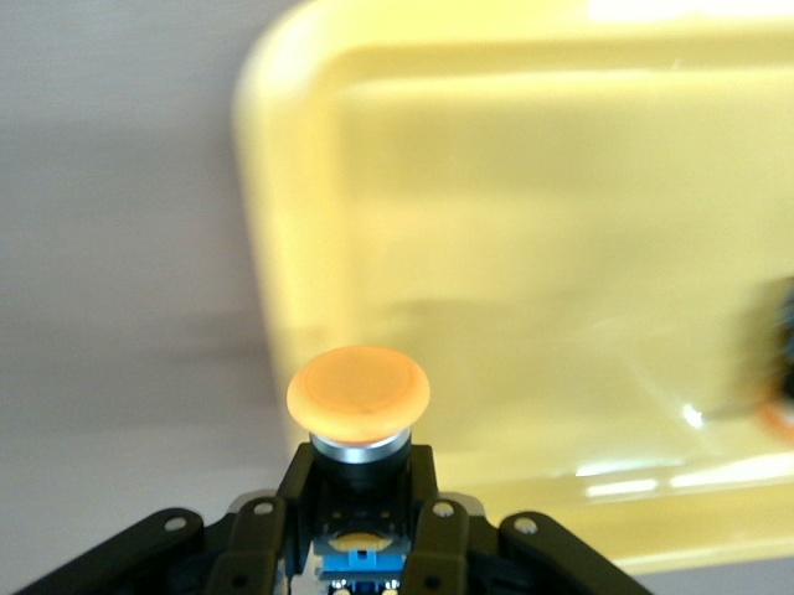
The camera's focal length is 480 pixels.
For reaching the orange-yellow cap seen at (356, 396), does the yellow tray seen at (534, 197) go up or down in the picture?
down
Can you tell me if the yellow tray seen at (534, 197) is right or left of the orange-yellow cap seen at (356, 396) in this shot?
right
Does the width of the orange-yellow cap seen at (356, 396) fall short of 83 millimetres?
yes
